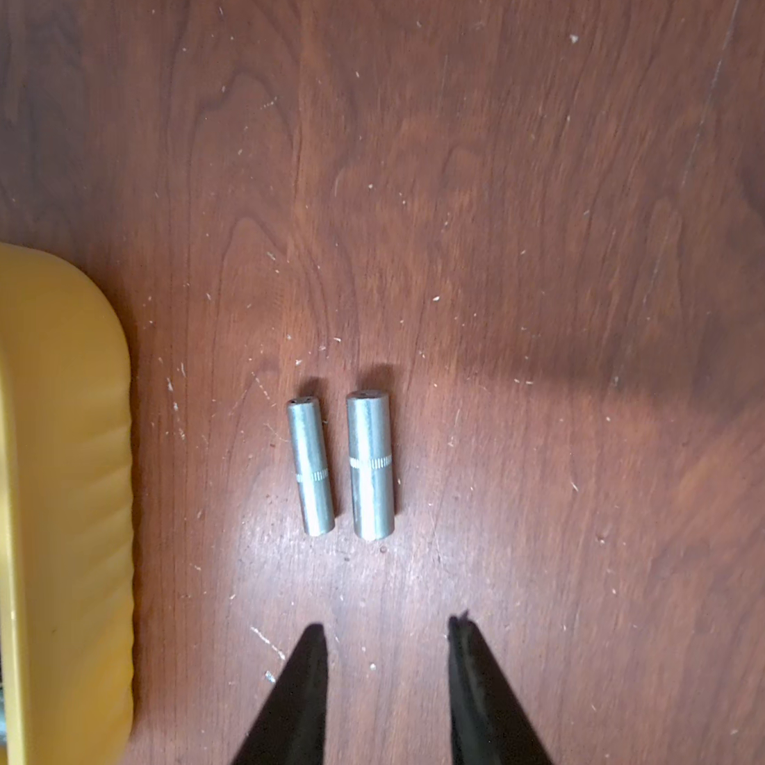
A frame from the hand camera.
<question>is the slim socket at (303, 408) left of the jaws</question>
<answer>Yes.</answer>
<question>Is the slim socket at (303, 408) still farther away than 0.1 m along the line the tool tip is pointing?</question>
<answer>No.</answer>
